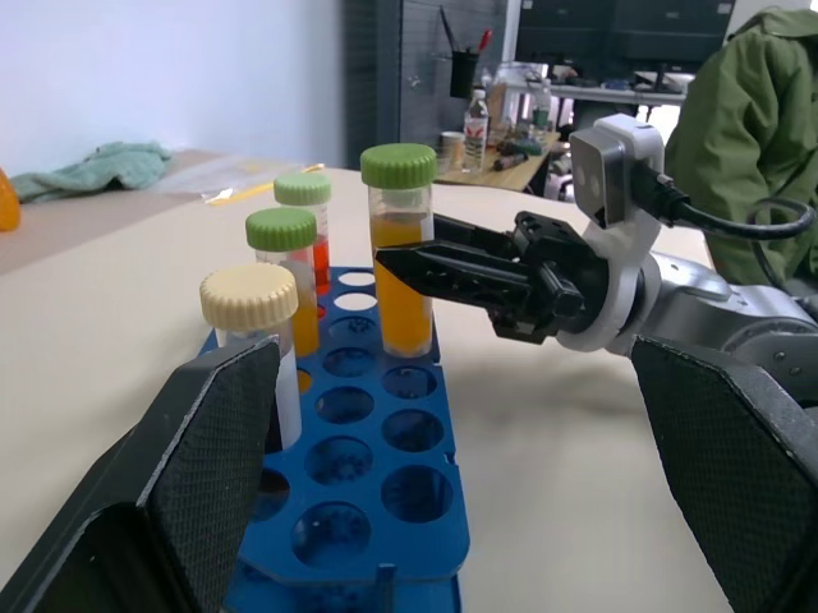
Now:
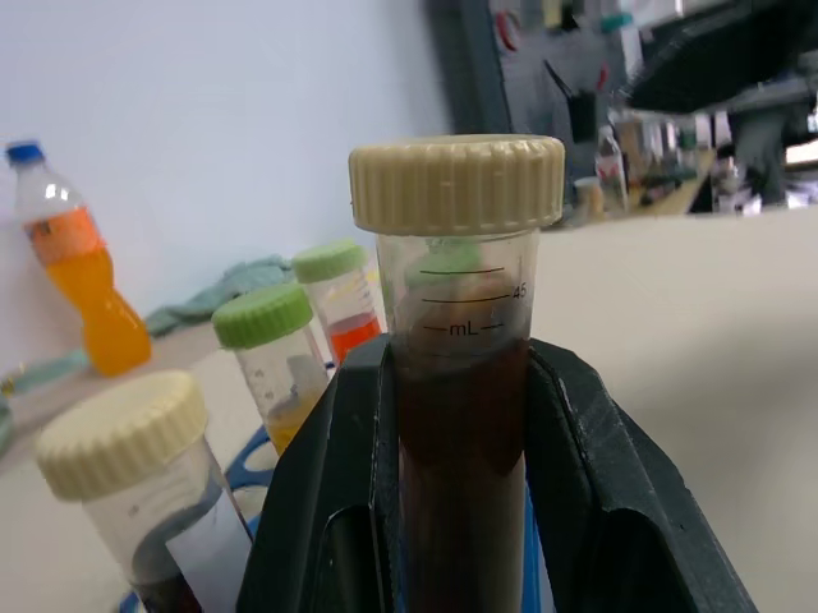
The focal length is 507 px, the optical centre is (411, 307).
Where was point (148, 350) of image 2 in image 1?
[18, 218]
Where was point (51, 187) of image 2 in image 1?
out of view
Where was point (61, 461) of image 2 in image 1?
[225, 308]
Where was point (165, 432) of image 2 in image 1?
[280, 299]
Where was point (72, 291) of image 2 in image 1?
out of view
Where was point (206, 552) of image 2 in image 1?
[280, 373]
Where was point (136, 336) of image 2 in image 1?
[6, 201]
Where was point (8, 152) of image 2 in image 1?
out of view
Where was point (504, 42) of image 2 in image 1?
out of view
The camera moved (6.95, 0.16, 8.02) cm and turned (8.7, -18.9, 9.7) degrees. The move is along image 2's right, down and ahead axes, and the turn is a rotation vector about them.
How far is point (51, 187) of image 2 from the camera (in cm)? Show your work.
Same point in image 1: out of view, so can't triangulate
Depth by eye ~ 50.8 cm
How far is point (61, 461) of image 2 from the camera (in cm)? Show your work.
Same point in image 1: (225, 308)
Lens distortion: small
Corrected for the turn = (225, 308) rotated by (-8.7, 18.9, -9.7) degrees = (407, 400)
Parallax in x = 407 - 61 = 346 px
Pixels from centre = 407 - 411 = -4 px
Depth = (focal length * move right - pixels from centre * move ahead) / parallax = (507 * 6.95 - (-4) * 8.02) / 346 = (3523.65 - (-32.08)) / 346 = 3555.73 / 346 = 10.3 cm
